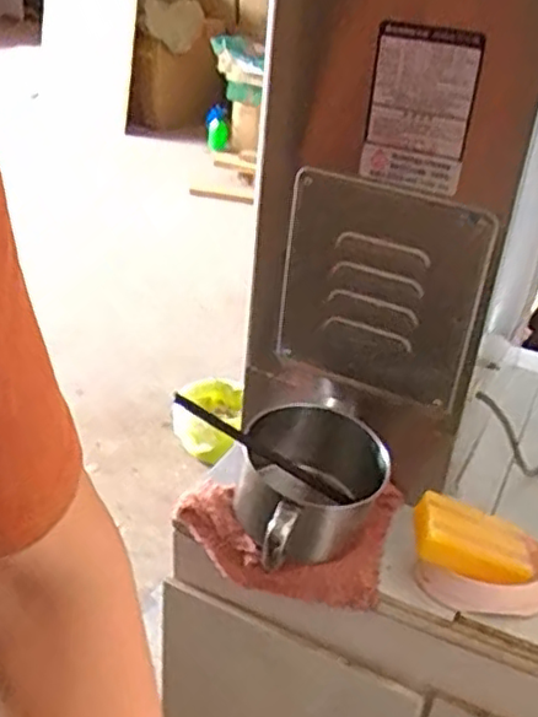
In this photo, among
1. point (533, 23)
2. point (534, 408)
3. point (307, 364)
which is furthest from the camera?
point (534, 408)

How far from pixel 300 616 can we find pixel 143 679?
46.4cm

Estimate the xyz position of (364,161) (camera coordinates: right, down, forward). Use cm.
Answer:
(9.2, -18.9, 72.2)

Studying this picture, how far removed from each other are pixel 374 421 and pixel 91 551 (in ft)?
1.626

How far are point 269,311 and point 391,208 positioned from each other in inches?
7.25

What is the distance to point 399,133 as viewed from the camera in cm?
69.4

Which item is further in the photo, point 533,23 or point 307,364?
point 307,364

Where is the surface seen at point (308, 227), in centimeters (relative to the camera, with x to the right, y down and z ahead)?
(4.1, -13.3, 77.0)

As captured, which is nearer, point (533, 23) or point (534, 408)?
point (533, 23)

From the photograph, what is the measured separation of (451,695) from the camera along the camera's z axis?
0.752 meters

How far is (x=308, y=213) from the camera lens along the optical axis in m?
0.763

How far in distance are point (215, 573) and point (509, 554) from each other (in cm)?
32.0

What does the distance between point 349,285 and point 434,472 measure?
0.226 m

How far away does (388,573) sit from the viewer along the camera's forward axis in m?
0.757

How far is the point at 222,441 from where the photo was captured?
1.999 m

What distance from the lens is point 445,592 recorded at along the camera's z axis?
713 millimetres

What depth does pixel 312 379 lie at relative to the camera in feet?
2.777

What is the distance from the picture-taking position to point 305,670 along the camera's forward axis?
889 mm

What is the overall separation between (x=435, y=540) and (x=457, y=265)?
10.40 inches

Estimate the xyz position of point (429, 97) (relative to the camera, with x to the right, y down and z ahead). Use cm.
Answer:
(14.5, -23.4, 67.6)

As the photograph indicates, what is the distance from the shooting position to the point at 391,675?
774 mm

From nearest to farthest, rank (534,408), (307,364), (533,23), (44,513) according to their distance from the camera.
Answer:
1. (44,513)
2. (533,23)
3. (307,364)
4. (534,408)

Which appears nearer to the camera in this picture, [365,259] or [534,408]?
[365,259]
